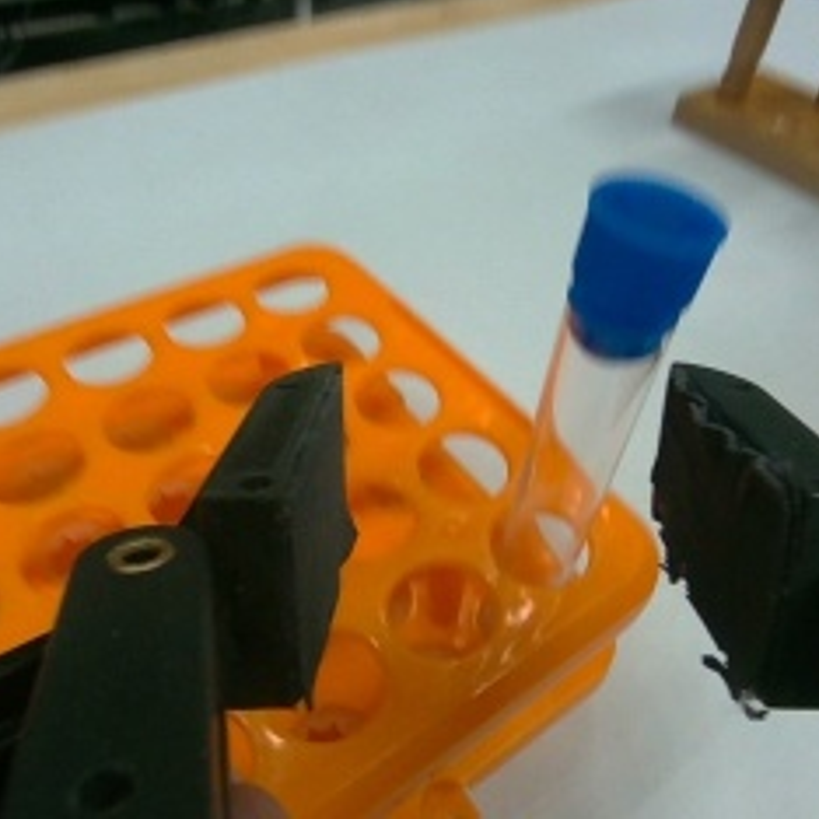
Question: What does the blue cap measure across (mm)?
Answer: 15 mm

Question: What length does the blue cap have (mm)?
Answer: 22 mm

